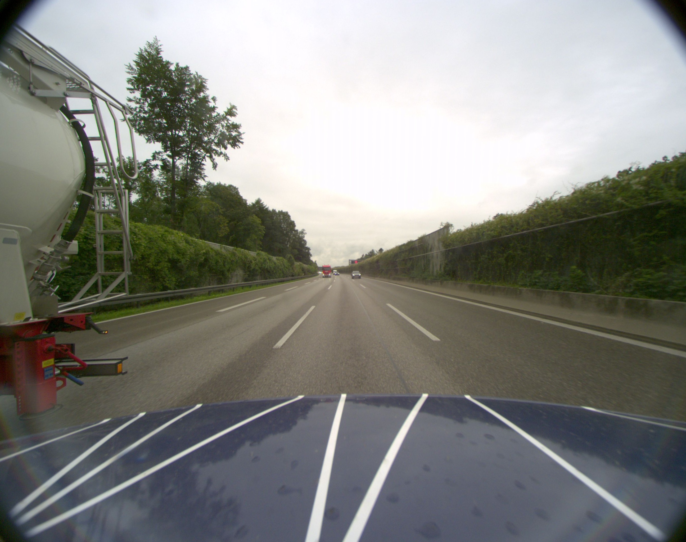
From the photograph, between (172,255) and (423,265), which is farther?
(423,265)

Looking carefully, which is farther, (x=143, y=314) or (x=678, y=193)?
(x=143, y=314)

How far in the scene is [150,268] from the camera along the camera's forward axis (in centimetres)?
1345

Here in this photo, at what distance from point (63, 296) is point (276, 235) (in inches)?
3100

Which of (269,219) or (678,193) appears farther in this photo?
(269,219)

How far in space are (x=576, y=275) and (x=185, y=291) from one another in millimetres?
17619

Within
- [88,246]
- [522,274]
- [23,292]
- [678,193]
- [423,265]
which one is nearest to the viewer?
[23,292]

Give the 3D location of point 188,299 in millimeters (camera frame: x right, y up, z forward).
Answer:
(-11233, -1835, 17389)

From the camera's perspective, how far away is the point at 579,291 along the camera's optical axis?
22.3ft

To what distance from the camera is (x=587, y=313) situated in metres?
6.13

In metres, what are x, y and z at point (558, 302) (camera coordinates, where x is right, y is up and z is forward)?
(6.27, -0.83, 7.06)

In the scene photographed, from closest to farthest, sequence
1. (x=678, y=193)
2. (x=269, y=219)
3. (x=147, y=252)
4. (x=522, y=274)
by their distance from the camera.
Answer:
1. (x=678, y=193)
2. (x=522, y=274)
3. (x=147, y=252)
4. (x=269, y=219)

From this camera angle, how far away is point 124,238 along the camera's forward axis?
3.00 meters

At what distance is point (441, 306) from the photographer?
10.4 m

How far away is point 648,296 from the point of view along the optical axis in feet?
17.1

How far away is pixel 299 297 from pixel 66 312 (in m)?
13.8

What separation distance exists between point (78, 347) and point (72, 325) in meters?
0.23

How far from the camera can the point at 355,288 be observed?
22.3 m

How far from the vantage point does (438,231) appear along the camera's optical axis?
18.5 meters

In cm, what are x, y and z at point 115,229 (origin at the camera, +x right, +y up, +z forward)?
(-301, 59, 318)

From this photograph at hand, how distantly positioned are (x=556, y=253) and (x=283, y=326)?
377 inches

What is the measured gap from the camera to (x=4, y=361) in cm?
219

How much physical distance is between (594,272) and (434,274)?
12.4 metres
